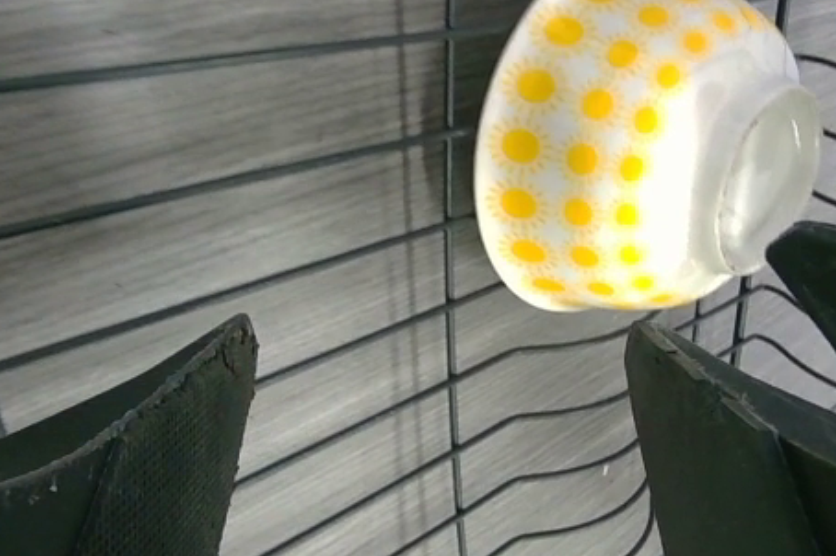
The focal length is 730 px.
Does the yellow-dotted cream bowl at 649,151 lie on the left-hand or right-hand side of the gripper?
Hmm, right.

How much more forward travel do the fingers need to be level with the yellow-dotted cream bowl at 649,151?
About 5.1 centimeters.

